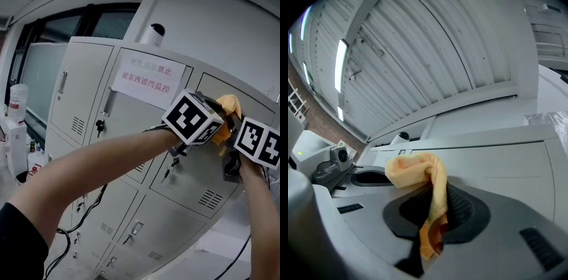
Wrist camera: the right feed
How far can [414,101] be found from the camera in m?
1.442

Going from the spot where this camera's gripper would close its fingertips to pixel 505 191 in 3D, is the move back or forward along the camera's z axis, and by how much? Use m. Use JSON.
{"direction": "back", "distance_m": 0.049}

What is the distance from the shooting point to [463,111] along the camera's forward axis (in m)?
0.945

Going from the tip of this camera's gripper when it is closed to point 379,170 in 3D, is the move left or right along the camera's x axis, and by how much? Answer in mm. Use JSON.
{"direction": "left", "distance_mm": 83}

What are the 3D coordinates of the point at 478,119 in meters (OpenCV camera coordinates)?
(0.498, -0.210, 0.732)

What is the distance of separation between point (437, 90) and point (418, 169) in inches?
50.55

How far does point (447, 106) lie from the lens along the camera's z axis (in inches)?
42.33

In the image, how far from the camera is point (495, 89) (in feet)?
2.135

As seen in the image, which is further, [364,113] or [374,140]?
[374,140]

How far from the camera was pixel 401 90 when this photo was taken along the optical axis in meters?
1.314

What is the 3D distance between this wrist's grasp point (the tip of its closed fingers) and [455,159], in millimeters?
47

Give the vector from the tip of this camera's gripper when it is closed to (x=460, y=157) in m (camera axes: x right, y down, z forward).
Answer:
(0.044, -0.026, 0.014)

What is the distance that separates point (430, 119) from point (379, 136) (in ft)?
8.415

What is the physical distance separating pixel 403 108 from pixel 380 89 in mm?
626

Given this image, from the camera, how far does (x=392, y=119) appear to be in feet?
7.061

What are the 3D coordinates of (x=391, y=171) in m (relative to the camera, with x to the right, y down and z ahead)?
(-0.045, 0.038, 0.096)

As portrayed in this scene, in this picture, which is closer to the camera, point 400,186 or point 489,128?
point 400,186

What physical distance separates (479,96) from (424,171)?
105.0cm

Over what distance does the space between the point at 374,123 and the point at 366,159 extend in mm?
2815

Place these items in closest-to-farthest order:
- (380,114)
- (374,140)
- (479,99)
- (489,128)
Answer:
(489,128)
(479,99)
(380,114)
(374,140)

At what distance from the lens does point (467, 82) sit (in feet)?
2.819

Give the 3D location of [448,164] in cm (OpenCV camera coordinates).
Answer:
(3.3, 3.9, 12.6)

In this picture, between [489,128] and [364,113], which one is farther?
[364,113]

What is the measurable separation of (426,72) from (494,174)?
4.242ft

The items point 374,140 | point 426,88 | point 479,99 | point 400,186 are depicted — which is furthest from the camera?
point 374,140

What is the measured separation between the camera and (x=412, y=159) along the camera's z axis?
0.356 ft

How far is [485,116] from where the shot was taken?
0.690 meters
